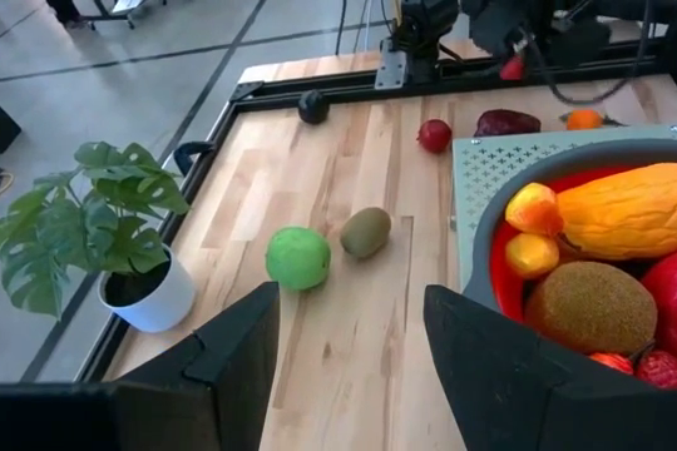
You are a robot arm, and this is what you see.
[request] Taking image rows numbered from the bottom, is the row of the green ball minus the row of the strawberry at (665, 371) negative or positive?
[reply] positive
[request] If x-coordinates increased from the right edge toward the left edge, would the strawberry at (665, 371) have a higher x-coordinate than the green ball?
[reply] no
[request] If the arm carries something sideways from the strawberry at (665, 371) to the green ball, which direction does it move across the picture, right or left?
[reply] left
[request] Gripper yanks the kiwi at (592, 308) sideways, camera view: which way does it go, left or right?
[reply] left
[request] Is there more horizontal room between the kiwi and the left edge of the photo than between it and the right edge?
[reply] yes
